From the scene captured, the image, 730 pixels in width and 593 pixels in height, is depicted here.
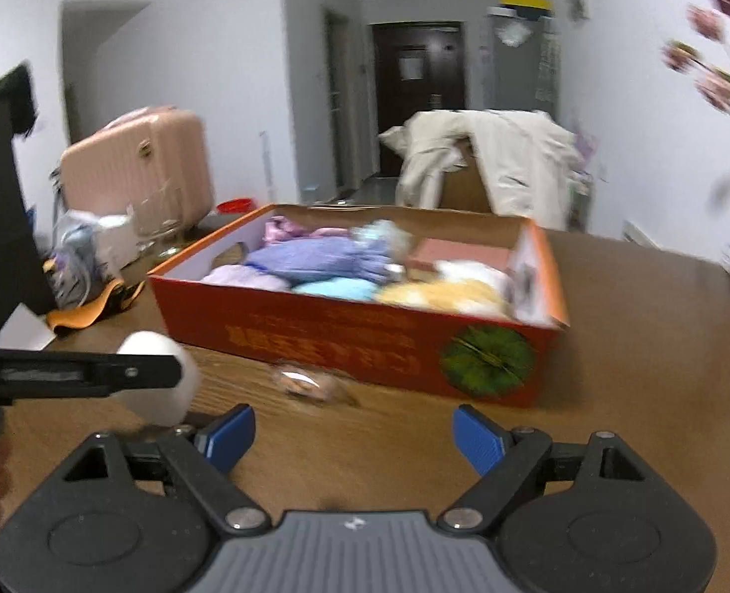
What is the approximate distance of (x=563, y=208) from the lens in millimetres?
935

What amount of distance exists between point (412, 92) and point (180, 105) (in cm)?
275.5

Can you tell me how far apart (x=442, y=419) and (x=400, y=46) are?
4.842 m

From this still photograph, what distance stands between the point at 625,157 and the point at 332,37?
10.611 ft

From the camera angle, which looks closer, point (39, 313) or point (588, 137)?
point (39, 313)

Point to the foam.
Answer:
(176, 391)

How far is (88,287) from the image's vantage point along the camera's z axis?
40.3 cm

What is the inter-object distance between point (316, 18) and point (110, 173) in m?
3.107

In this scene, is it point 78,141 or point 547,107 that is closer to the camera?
point 547,107

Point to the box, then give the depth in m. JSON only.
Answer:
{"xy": [355, 336], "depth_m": 0.240}

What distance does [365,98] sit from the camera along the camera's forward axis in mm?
4119

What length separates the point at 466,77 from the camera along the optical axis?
383.1cm

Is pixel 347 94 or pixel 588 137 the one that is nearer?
pixel 588 137

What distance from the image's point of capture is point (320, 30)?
274.0 cm

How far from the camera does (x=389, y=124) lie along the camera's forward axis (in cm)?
437.1

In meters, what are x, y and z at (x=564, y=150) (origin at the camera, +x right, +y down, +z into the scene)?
(0.558, -0.419, 0.873)

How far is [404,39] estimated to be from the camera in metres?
3.766

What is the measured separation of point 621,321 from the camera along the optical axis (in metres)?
0.314

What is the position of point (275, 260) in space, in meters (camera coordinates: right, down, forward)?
(-0.083, -0.034, 0.337)

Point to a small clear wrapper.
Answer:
(305, 384)
